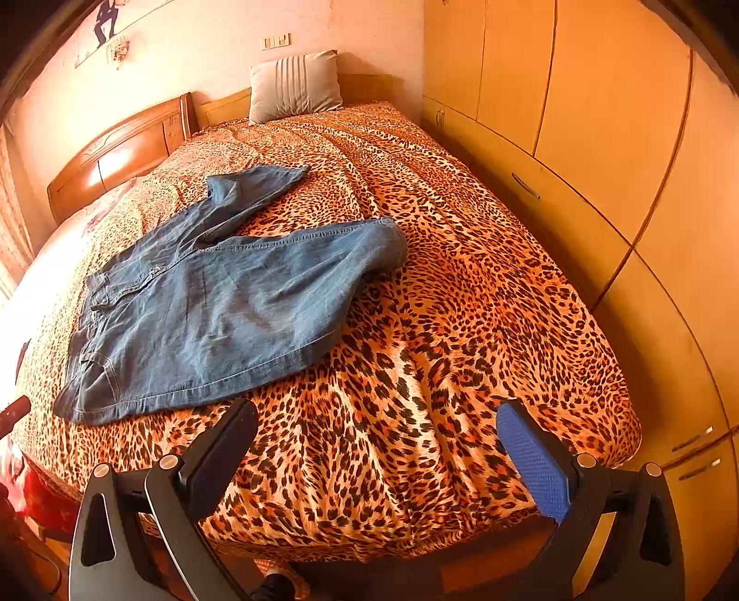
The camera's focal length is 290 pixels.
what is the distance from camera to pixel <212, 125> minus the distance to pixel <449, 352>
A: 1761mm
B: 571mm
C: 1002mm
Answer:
C
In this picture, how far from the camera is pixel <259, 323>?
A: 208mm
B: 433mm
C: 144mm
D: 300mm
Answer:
D
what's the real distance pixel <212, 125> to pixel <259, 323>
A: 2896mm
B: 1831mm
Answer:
B
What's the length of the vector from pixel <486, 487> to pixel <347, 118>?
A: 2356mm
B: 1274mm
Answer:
B
